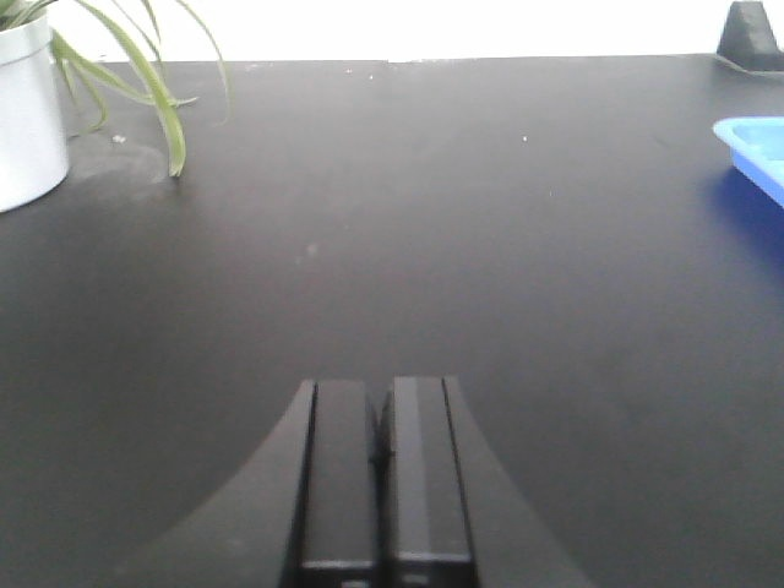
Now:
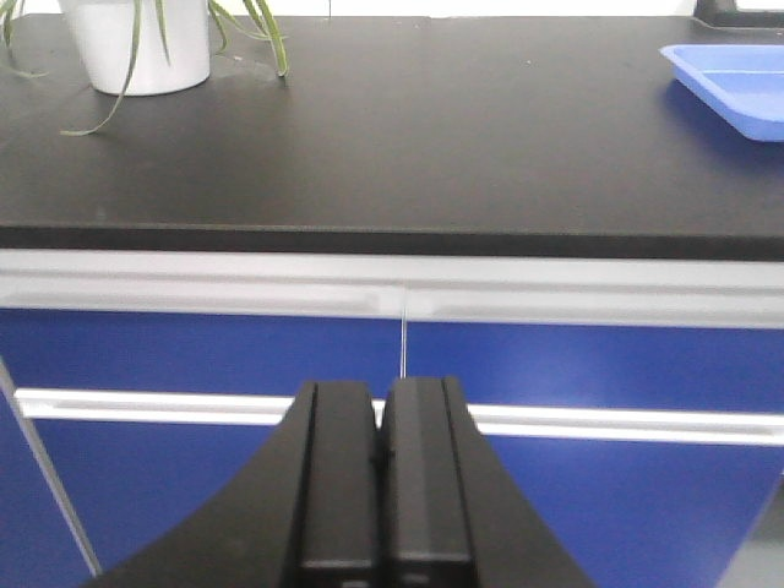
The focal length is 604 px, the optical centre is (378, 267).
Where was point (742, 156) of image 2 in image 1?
out of view
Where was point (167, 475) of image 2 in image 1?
out of view
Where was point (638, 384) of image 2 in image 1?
out of view
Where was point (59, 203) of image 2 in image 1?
out of view
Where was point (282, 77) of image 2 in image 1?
[175, 178]
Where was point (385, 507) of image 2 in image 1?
on the gripper
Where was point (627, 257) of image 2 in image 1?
out of view
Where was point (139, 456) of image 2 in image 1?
out of view
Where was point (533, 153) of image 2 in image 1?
[562, 346]
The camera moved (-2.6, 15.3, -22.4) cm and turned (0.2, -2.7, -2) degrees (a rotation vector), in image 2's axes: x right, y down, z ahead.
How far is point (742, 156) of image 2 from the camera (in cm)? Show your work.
In image 1: out of view, so can't triangulate
Depth by eye ~ 53.8 cm
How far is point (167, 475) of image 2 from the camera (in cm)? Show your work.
In image 1: out of view, so can't triangulate
Depth by eye ~ 64.3 cm
